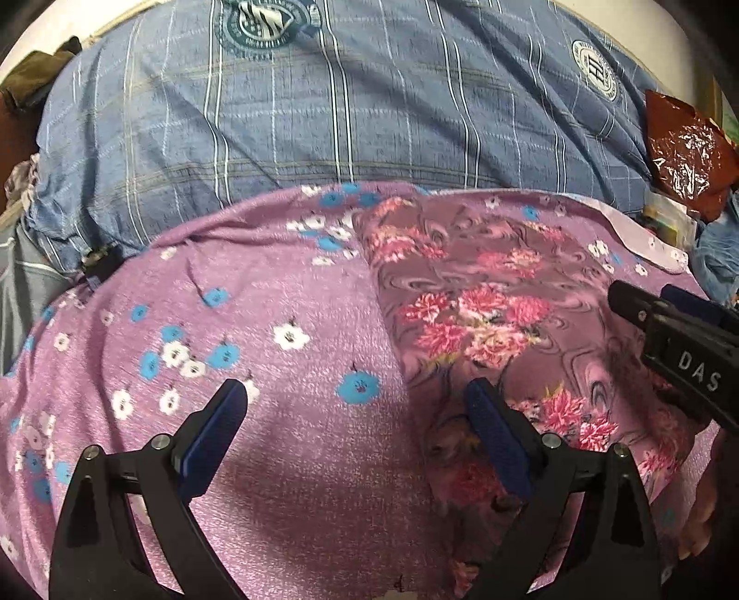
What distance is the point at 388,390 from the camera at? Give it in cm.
15.2 centimetres.
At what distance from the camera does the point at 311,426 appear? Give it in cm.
13.6 centimetres.
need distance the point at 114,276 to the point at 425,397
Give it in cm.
36.2 centimetres.
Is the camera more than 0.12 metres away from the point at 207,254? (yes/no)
Yes.
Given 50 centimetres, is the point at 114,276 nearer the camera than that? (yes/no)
Yes.
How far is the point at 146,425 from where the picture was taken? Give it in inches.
5.0 inches.
